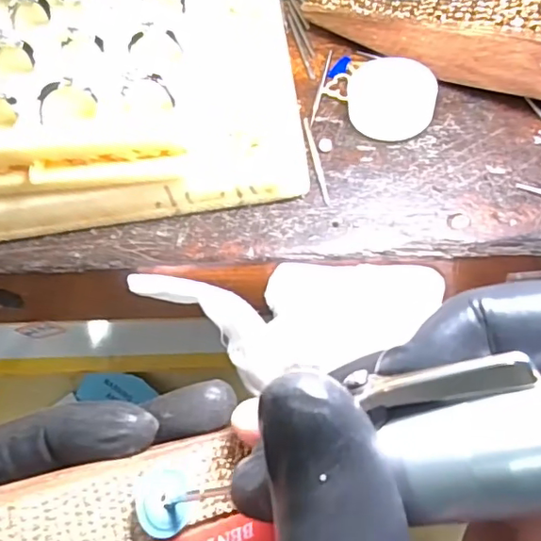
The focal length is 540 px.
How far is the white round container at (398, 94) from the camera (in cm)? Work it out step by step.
Edges: (346, 95), (438, 95)
True size ≈ 3.5 cm
Size in the image = 438 − 346 = 92 px
Distance from the camera = focal length × true size ÷ size in the image = 540 × 3.5 ÷ 92 = 20.5 cm
